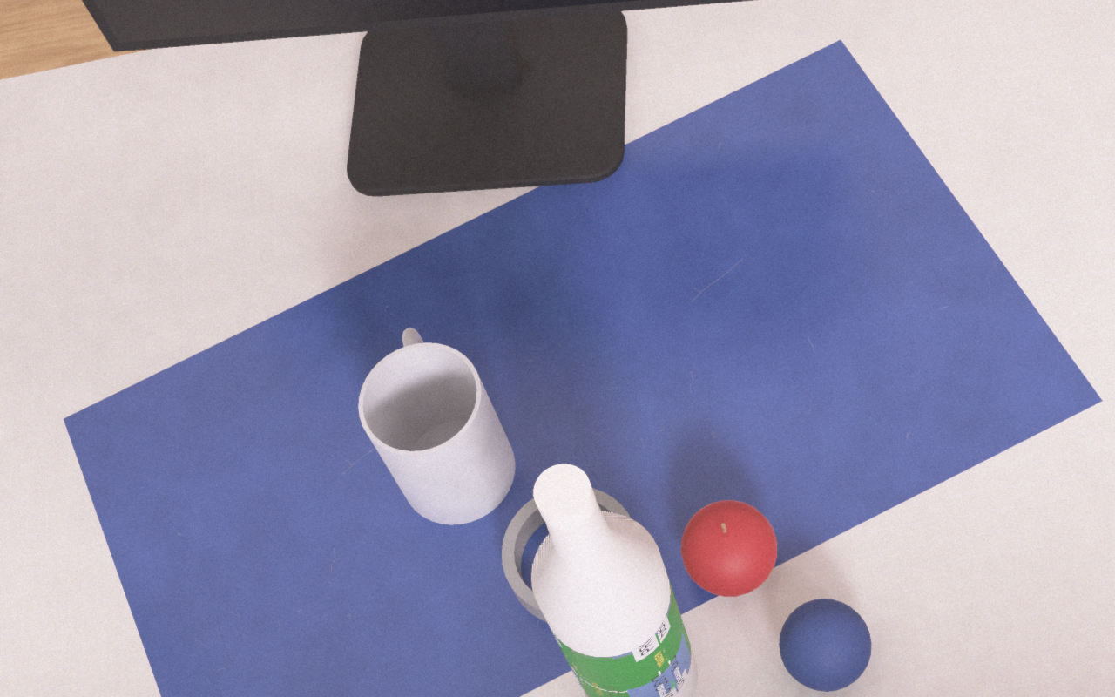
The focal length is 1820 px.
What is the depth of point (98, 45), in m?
2.689
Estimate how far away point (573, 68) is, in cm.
143.7
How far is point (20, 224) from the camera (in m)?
1.473
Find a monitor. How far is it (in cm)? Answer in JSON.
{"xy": [448, 97], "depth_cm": 144.6}
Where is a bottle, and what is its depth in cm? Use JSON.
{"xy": [607, 595], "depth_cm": 100.3}
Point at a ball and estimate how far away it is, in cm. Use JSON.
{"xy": [825, 645], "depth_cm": 112.9}
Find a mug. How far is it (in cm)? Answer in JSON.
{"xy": [427, 416], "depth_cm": 129.6}
